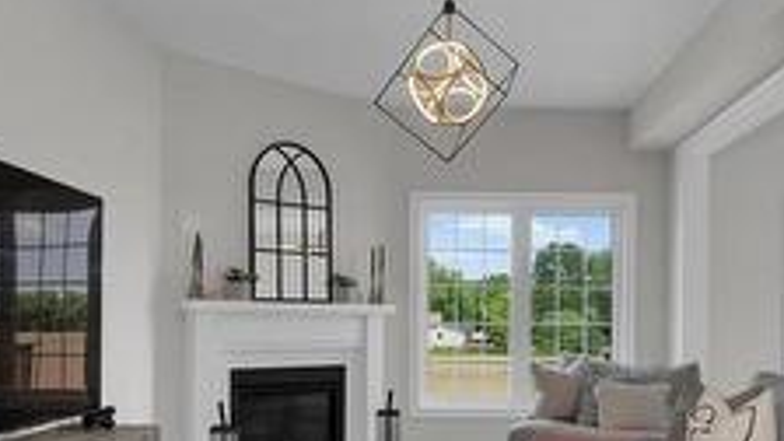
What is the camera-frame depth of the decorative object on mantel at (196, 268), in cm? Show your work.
Opposite edges: (197, 230), (196, 299)
Physical size across the line of sight ≈ 41.1 cm
Apparent size = sqrt((197 - 196)^2 + (299 - 230)^2) = 69 px
Focal length ≈ 890 px
Depth = focal length * physical size / apparent size = 890 * 41.1 / 69 = 530.1 cm
